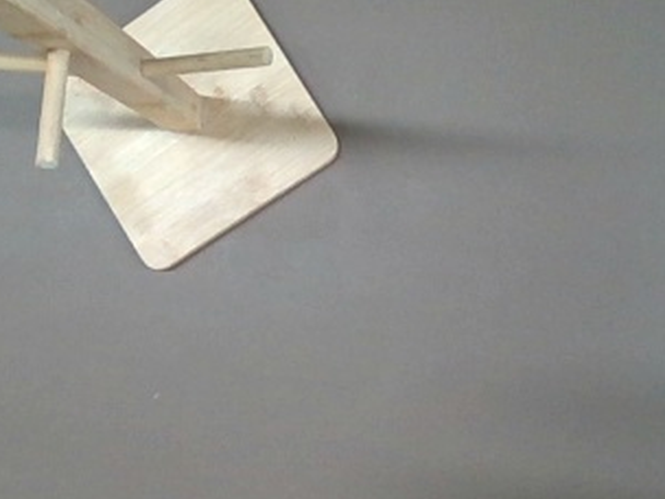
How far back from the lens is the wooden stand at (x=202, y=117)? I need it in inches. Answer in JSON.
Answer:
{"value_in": 23.2}
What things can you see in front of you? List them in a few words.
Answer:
A wooden stand with pegs, on a plain surface
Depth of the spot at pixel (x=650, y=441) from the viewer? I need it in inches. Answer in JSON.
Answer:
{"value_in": 22.1}
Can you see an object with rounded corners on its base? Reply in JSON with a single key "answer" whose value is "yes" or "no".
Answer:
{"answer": "yes"}
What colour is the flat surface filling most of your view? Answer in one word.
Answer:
Grey
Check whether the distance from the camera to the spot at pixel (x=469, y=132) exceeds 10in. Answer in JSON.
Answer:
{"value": true}
